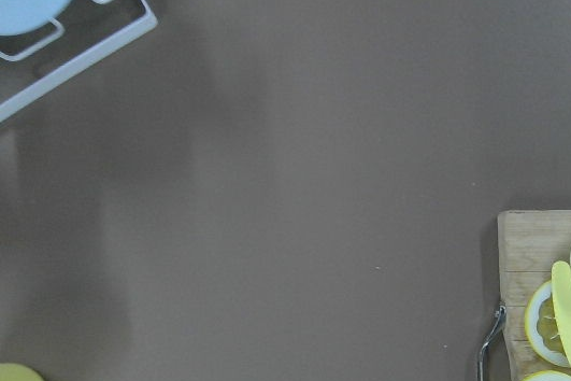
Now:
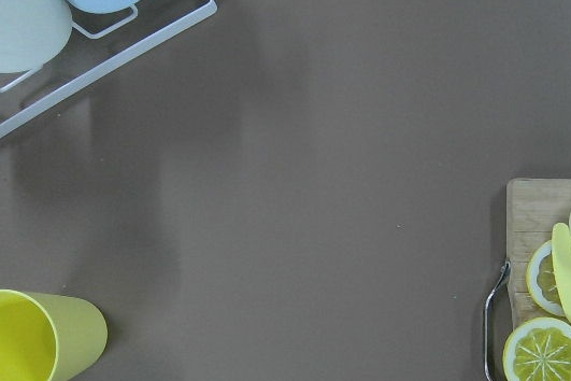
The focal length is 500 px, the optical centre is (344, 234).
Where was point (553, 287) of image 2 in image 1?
[555, 335]
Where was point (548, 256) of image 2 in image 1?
[549, 299]
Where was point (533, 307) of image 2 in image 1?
[534, 357]
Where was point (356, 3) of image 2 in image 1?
[320, 13]
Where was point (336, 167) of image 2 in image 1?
[303, 202]
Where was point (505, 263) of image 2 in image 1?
[500, 307]
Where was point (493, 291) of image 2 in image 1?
[487, 339]
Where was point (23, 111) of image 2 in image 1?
out of view
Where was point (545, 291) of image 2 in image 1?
[547, 339]
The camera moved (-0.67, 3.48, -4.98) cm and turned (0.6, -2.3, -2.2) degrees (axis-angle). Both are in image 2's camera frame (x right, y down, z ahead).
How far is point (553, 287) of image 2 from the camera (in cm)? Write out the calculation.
Same point in image 1: (555, 335)
Lens distortion: small
Without the rotation = (555, 335) rotated by (-0.6, 2.3, 2.2) degrees = (575, 351)
Disparity in y = 351 − 287 = 64 px
Pixels from centre = 351 − 234 = 117 px
Depth = (focal length × move down − pixels from centre × move ahead) ÷ disparity = (500 × 3.48 − 117 × (-4.98)) ÷ 64 = (1740 − (-582.66)) ÷ 64 = 2322.66 ÷ 64 = 36.3 cm
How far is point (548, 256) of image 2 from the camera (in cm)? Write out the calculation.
Same point in image 1: (549, 299)
Lens distortion: small
Without the rotation = (549, 299) rotated by (-0.6, 2.3, 2.2) degrees = (570, 314)
Disparity in y = 314 − 256 = 58 px
Pixels from centre = 314 − 234 = 80 px
Depth = (focal length × move down − pixels from centre × move ahead) ÷ disparity = (500 × 3.48 − 80 × (-4.98)) ÷ 58 = (1740 − (-398.4)) ÷ 58 = 2138.4 ÷ 58 = 36.9 cm
